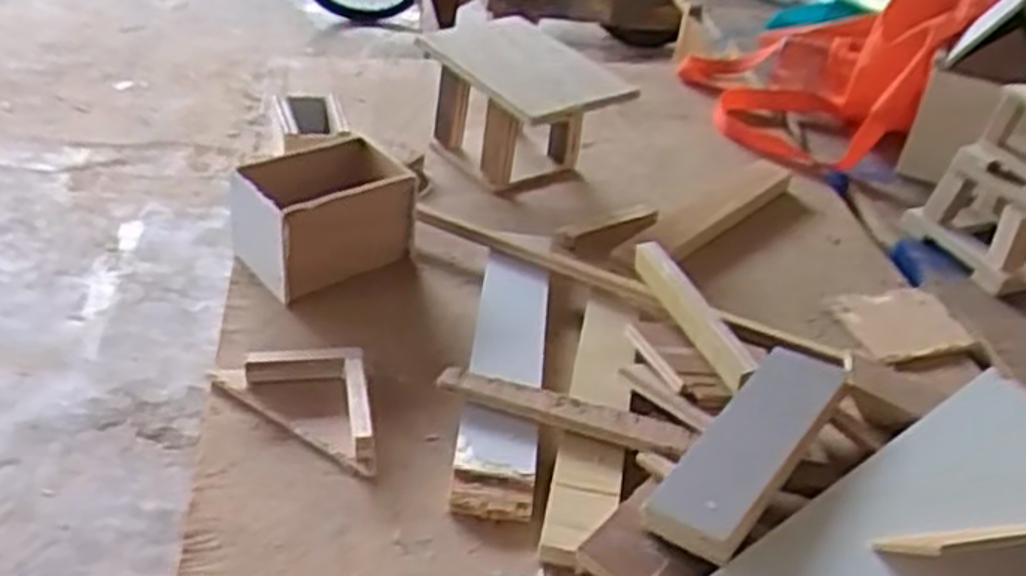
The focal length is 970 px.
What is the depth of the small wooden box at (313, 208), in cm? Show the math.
Edges: (231, 238), (419, 183)
Real size ≈ 14.4 cm
Size in the image = √((419 - 231)² + (238 - 183)²) = 196 px
Depth = focal length · real size / size in the image = 970 · 14.4 / 196 = 71.3 cm
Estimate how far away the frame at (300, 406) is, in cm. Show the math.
Edges: (209, 372), (375, 474)
Real size ≈ 12.0 cm
Size in the image = √((375 - 209)² + (474 - 372)²) = 195 px
Depth = focal length · real size / size in the image = 970 · 12.0 / 195 = 59.7 cm
